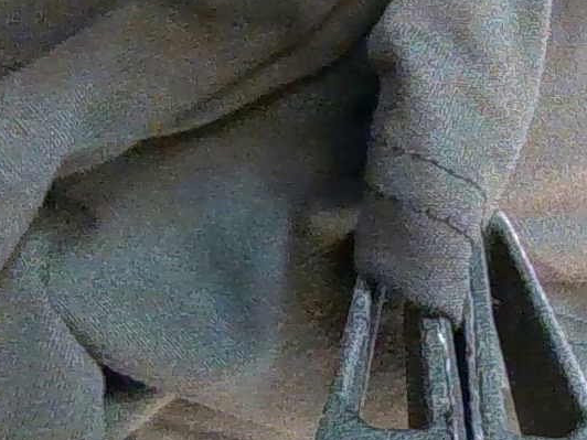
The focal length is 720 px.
Checking: how far is the spot at pixel (238, 20) from my camera right now? Tell me briefly. In camera coordinates, the spot at pixel (238, 20) has a depth of 12.6 cm.
What distance is the spot at pixel (17, 89) from the camera at? Tell me briefly. From where the picture was taken, the spot at pixel (17, 89) is about 11.6 cm away.
what is distance of the spot at pixel (36, 355) to the camera
Tell me briefly. Looking through the camera, the spot at pixel (36, 355) is about 11.8 cm away.
Depth estimate for the spot at pixel (226, 283), please. Tell me briefly. From the viewpoint of this photo, the spot at pixel (226, 283) is 12.8 cm away.
